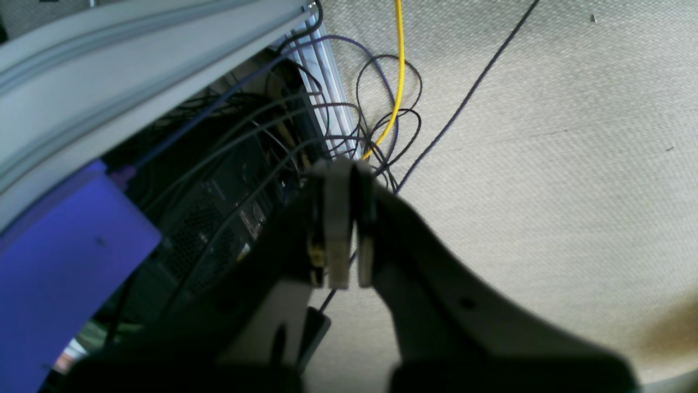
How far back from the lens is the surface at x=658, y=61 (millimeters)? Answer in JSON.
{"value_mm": 452}
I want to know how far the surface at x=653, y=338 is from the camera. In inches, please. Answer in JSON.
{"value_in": 34.7}
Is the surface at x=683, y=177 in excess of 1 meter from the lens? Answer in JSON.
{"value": false}
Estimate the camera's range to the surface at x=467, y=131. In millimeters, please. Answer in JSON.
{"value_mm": 555}
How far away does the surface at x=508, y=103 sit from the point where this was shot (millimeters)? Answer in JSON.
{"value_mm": 516}
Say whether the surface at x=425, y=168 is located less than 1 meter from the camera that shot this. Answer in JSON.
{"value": true}
